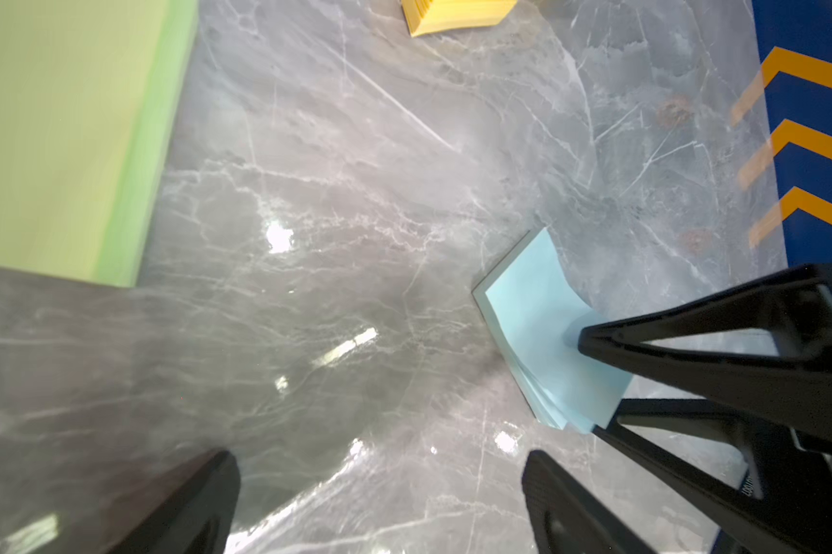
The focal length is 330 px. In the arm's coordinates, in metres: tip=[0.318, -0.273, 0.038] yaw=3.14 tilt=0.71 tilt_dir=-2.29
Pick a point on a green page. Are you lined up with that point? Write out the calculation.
Green page: pixel (55, 81)
Where the gripper would land, going straight down: (349, 437)
Error right in the image ≈ -0.073 m
Error up in the image ≈ 0.088 m
Image right, in the arm's axes = (cos(yaw), sin(yaw)) = (cos(3.14), sin(3.14)) = (-1.000, 0.002)
Image up, in the arm's axes = (-sin(yaw), cos(yaw)) = (-0.002, -1.000)
Move = error right × image right + error up × image up = -0.073 × (-1.000, 0.002) + 0.088 × (-0.002, -1.000) = (0.073, -0.088) m
Goal = tip + move = (0.318, -0.273) + (0.073, -0.088) = (0.391, -0.361) m
Length of the move = √(0.073² + (-0.088)²) = 0.114 m
Lined up (within 0.02 m)? 0.114 ≥ 0.02, so no
